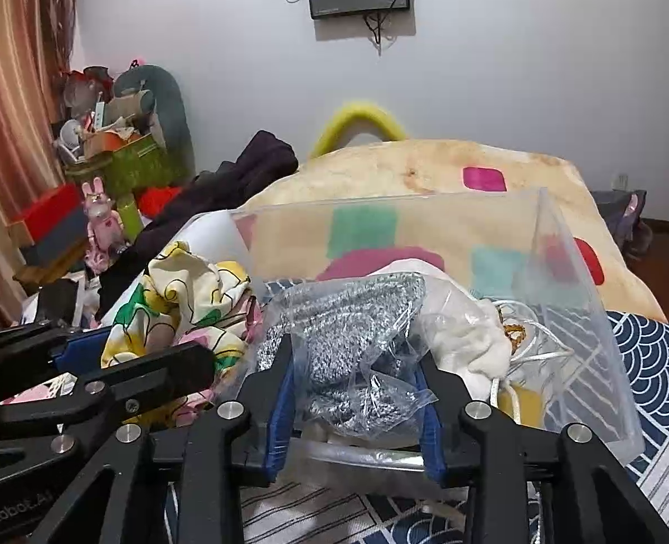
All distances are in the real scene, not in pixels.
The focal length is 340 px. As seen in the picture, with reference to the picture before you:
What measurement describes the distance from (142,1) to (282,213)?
1902 millimetres

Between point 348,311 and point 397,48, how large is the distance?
1401mm

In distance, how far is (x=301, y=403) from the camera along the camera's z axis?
105 mm

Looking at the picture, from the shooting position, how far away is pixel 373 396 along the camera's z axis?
0.096 meters

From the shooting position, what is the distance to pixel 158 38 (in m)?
1.287

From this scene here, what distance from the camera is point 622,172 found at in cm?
115.3

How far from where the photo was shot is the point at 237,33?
1.235 m

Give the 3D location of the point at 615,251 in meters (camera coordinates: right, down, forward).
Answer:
(0.481, -0.032, 0.446)

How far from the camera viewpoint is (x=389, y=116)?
134.6 centimetres

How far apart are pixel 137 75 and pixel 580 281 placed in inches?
76.12

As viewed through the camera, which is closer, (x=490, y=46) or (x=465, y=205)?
(x=465, y=205)

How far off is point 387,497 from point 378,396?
0.279ft

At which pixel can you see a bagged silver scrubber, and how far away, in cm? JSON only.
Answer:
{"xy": [349, 338], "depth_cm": 10.9}

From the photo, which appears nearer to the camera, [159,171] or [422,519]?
[422,519]

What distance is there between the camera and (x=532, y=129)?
1.200m

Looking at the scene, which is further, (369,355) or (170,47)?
(170,47)

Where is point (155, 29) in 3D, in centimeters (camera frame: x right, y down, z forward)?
(-93.2, -122.0, 125.5)

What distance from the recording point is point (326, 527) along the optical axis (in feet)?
0.430
